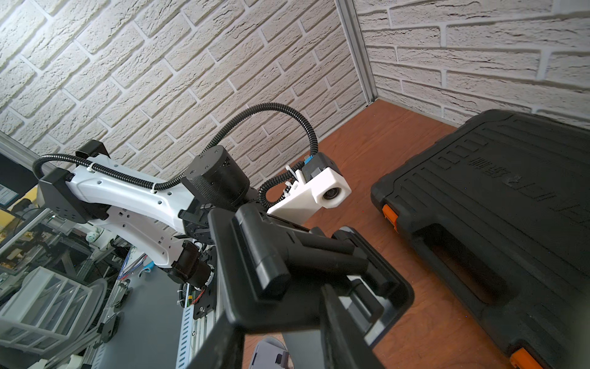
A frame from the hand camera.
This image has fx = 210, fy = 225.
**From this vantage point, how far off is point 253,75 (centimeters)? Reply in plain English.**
Looking through the camera, point 253,75 is about 67.4 cm away.

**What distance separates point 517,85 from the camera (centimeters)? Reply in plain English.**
The depth of point 517,85 is 34.5 cm.

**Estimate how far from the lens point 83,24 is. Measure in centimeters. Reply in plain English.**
From the lens, point 83,24 is about 52.9 cm away.

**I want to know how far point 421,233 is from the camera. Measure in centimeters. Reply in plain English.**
The depth of point 421,233 is 33.1 cm.

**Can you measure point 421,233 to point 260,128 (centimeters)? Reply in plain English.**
Taking depth into account, point 421,233 and point 260,128 are 59.2 cm apart.

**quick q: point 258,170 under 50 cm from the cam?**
No.

